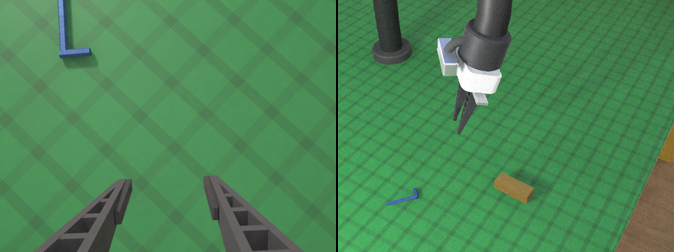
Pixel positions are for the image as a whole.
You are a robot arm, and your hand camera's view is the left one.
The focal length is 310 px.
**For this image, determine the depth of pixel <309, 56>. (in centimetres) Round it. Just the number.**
22

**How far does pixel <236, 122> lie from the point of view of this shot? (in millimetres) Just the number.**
210

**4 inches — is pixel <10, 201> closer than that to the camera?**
no

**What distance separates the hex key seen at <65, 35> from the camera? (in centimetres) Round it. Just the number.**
22

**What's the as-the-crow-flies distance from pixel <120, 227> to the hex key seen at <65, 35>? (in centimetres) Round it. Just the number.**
13

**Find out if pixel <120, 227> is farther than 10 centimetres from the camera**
yes

